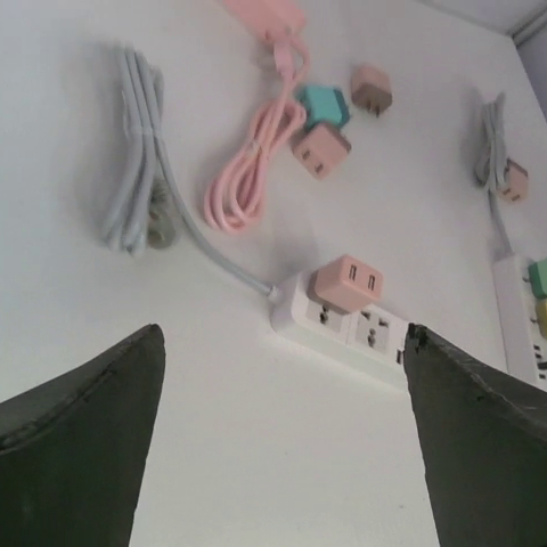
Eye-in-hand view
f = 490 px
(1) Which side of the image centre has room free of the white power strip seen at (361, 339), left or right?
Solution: left
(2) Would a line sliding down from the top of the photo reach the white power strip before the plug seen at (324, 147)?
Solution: no
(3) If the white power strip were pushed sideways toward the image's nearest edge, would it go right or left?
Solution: right
